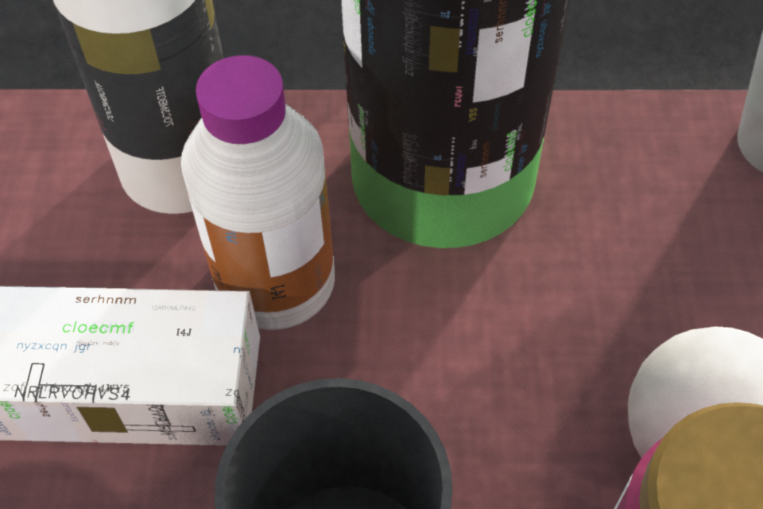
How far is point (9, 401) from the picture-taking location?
0.380 metres

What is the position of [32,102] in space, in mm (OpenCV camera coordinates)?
(-177, -77, 514)

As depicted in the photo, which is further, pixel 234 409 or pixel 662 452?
pixel 234 409

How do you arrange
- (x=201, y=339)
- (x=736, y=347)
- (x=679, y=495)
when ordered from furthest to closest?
(x=201, y=339)
(x=736, y=347)
(x=679, y=495)

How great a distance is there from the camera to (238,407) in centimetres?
38.3

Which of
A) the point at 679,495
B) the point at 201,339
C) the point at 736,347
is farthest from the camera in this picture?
the point at 201,339

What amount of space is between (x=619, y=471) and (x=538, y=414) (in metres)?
0.039

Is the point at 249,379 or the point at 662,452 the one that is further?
the point at 249,379

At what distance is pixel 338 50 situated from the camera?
59.45 inches

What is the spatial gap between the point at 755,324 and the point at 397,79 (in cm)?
19.2

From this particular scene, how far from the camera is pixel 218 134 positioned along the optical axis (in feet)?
1.157

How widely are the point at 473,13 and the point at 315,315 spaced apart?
0.159 m

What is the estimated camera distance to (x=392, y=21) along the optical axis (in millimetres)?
356

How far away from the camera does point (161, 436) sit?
15.90 inches

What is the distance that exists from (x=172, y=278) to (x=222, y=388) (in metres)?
0.090

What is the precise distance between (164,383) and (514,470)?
14.2 cm

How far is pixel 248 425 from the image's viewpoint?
316 millimetres

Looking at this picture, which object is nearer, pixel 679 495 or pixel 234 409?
pixel 679 495

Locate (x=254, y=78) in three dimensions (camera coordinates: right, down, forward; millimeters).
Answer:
(-44, -61, 353)

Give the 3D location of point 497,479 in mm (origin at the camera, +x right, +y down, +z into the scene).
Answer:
(46, 89, 401)

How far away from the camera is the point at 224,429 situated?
0.396m

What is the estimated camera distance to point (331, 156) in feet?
1.616

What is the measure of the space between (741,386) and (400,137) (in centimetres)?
15.9
